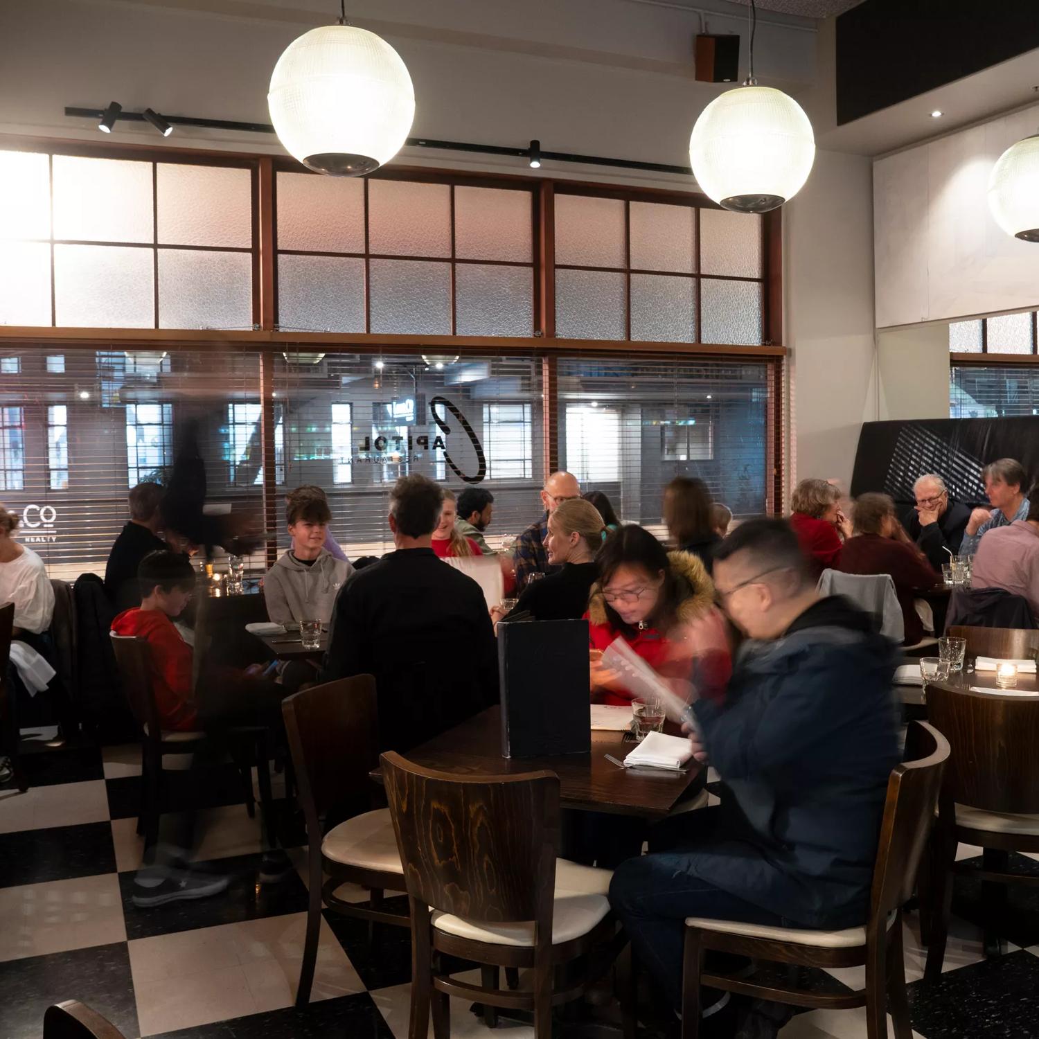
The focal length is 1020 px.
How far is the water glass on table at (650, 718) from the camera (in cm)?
255.3
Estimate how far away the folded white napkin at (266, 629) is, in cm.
432.8
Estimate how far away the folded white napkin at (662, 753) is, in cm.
232.4
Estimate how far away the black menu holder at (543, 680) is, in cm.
238.5
